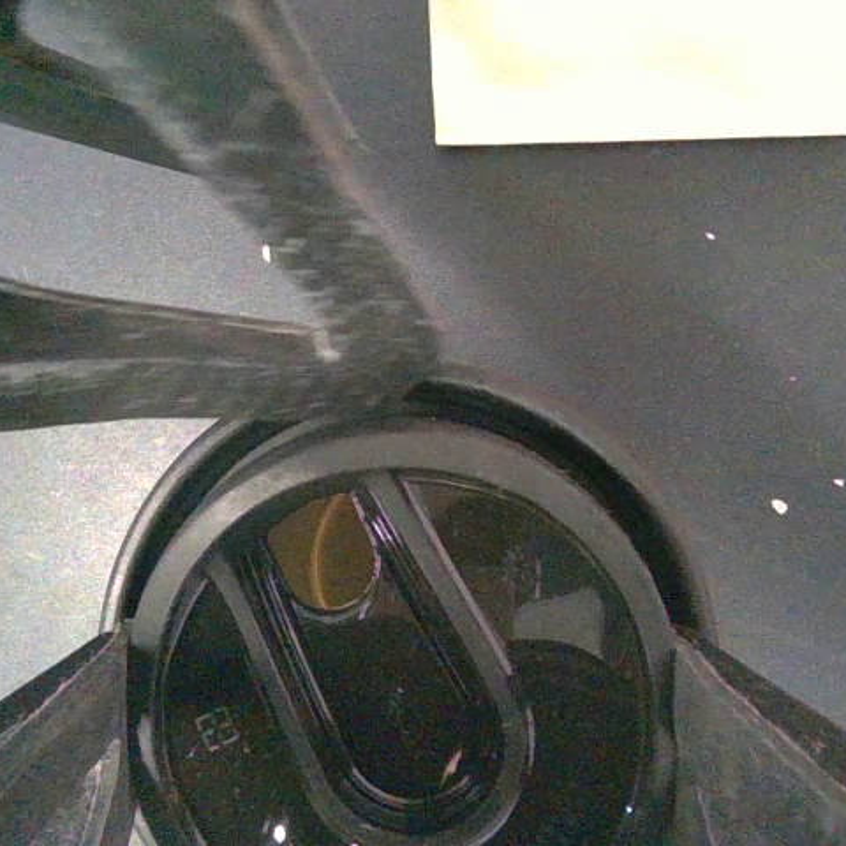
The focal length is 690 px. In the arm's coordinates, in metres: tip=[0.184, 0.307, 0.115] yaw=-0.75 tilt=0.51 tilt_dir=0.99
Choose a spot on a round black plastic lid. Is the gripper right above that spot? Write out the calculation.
Round black plastic lid: pixel (399, 714)
Spot straight below the gripper: (393, 665)
Error right in the picture ~ 0.001 m
Error up in the picture ~ -0.004 m
Picture right, in the arm's axes = (cos(yaw), sin(yaw)) = (cos(-0.75), sin(-0.75)) = (0.732, -0.682)
Picture up, in the arm's axes = (-sin(yaw), cos(yaw)) = (0.682, 0.732)
Move = error right * picture right + error up * picture up = 0.001 * (0.732, -0.682) + (-0.004) * (0.682, 0.732) = (-0.002, -0.004) m
New position = tip + move = (0.184, 0.307) + (-0.002, -0.004) = (0.182, 0.303) m
Length of the move = sqrt((-0.002)**2 + (-0.004)**2) = 0.004 m
Lined up (within 0.02 m)? 0.004 < 0.02, so yes
